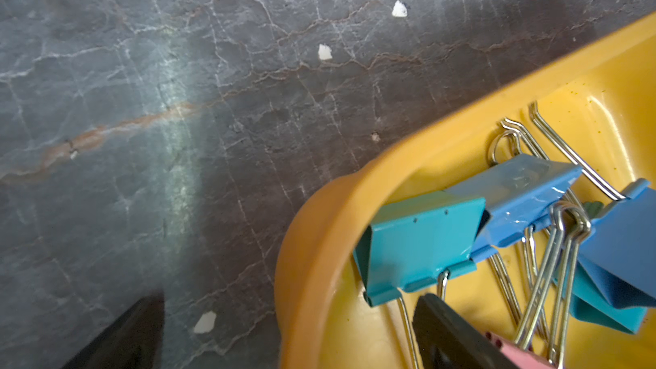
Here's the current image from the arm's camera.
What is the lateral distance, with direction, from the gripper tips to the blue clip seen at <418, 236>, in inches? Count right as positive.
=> +1.9
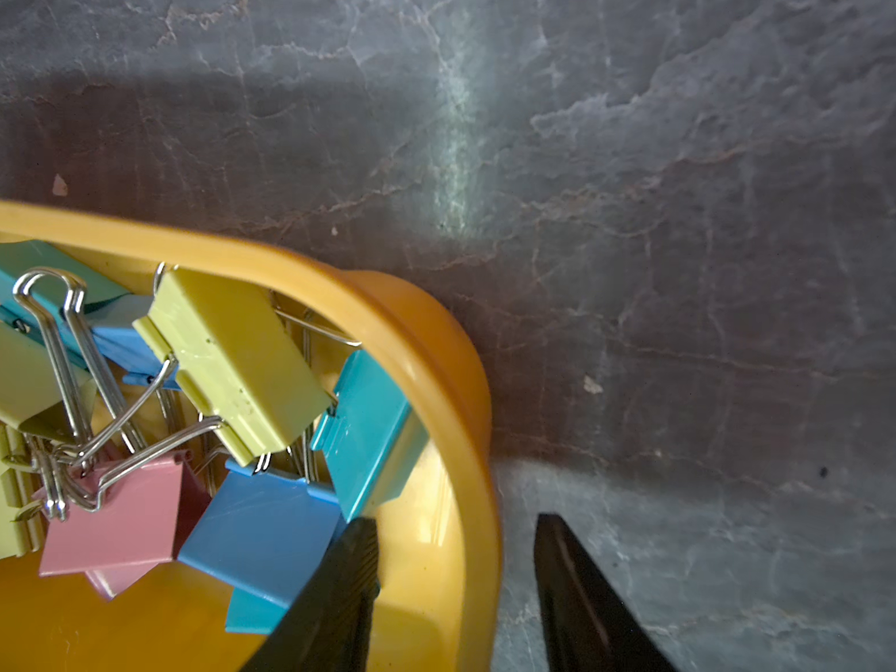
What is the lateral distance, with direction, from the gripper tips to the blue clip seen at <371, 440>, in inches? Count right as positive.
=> -0.9
